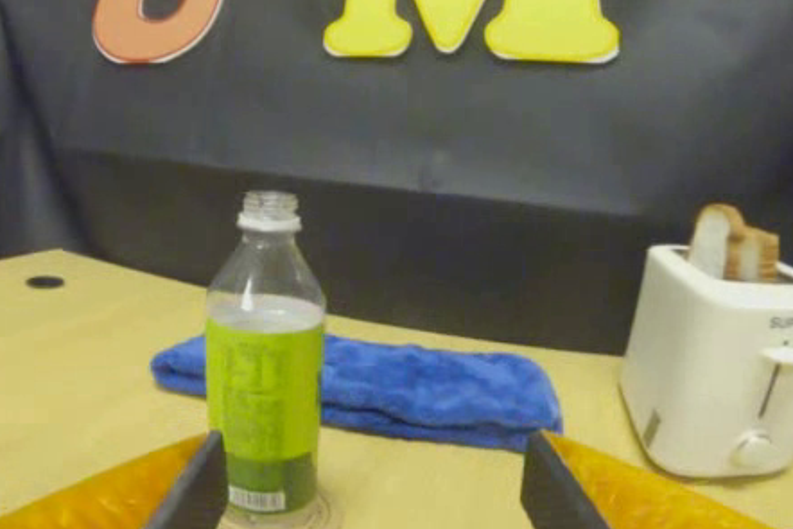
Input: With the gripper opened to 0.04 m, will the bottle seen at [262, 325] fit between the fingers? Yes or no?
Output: no
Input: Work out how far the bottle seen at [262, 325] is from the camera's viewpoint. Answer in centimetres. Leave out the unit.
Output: 27.2
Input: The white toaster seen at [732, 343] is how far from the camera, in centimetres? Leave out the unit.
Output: 31.9
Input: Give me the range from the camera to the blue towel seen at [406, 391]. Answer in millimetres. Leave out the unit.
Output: 456
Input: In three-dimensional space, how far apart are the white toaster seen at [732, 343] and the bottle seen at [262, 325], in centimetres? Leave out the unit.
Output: 29.7
